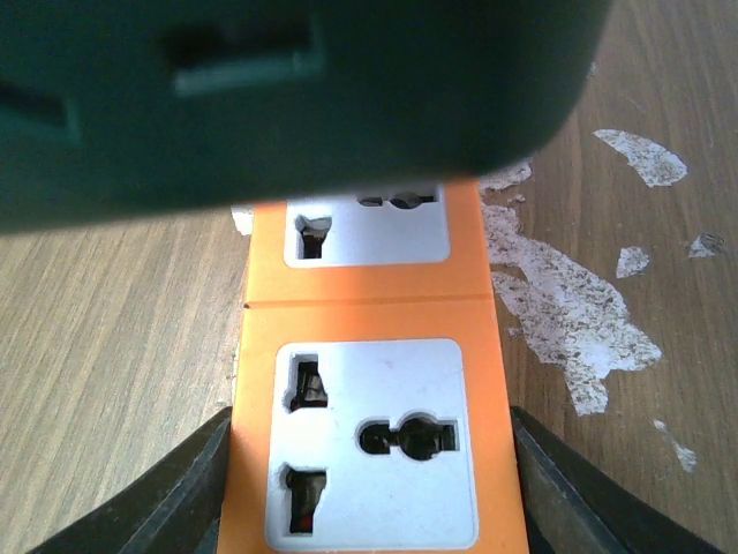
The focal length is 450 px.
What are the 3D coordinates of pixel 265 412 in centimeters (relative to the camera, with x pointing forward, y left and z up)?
(8.2, 1.9, -2.4)

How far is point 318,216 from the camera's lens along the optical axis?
0.10m

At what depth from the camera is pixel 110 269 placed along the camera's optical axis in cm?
14.0

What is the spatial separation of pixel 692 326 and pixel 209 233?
0.13 meters

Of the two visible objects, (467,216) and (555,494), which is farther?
(467,216)

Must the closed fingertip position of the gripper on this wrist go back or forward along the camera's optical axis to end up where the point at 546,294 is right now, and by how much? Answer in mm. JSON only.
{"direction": "forward", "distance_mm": 21}

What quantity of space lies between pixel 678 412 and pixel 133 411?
133 mm

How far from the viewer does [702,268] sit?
4.47 inches

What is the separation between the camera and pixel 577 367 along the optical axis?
10.7 cm

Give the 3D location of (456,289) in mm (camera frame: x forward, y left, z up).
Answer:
(88, -17, -2)

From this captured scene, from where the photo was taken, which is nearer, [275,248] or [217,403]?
[275,248]

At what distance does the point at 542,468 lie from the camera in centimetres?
7.2

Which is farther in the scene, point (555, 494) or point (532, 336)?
point (532, 336)

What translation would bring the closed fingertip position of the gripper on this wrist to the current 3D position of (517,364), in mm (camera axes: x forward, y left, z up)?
(14, -35, 12)

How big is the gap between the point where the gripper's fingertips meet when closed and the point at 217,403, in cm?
4.5

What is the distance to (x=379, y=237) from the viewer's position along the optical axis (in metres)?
0.09

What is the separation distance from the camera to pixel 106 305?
13.4 centimetres

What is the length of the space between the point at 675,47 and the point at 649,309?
9.6cm

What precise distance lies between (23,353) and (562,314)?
0.15 m

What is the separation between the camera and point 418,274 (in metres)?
0.09

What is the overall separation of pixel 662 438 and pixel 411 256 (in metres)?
0.07

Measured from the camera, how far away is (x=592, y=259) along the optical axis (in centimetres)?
11.9

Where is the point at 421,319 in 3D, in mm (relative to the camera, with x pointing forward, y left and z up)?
(86, -10, -8)

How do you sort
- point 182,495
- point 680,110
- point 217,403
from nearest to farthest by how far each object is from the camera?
point 182,495 → point 217,403 → point 680,110

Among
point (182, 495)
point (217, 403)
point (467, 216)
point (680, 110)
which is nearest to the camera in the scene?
point (182, 495)

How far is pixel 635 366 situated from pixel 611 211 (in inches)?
1.72

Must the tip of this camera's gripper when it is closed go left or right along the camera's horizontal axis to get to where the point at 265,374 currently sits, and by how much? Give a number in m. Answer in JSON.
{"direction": "left", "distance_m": 0.020}
